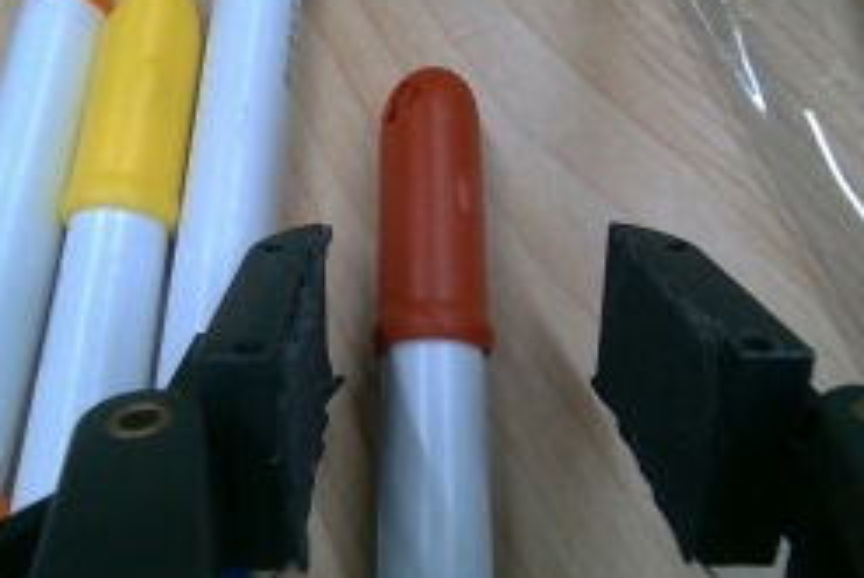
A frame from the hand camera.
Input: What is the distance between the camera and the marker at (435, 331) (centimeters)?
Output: 10 centimetres
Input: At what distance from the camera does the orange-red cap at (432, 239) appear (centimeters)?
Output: 11 centimetres
